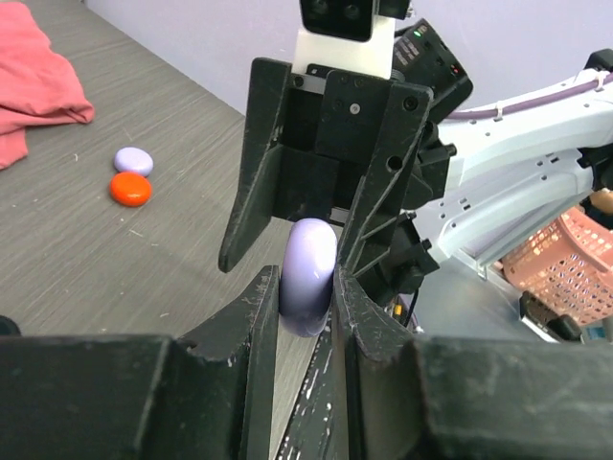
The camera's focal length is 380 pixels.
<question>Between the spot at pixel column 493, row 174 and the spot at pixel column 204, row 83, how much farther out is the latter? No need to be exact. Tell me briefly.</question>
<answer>Estimated 13 in.</answer>
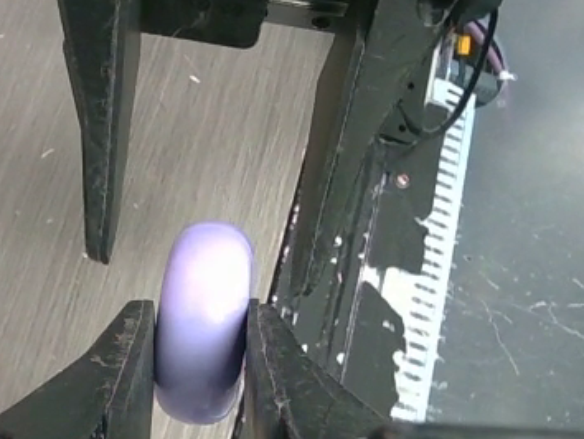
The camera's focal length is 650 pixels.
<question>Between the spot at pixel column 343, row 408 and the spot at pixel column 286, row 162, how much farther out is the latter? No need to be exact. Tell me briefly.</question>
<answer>Estimated 16 in.</answer>
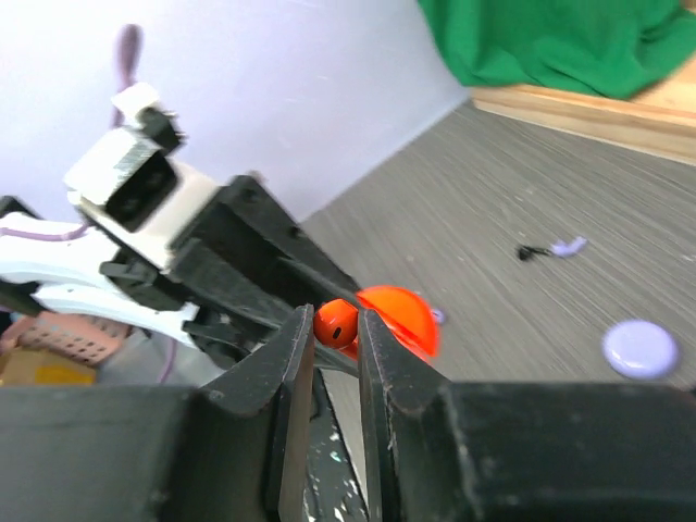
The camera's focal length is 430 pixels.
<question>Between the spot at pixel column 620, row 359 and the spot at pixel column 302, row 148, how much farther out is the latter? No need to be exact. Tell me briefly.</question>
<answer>Estimated 15 in.</answer>
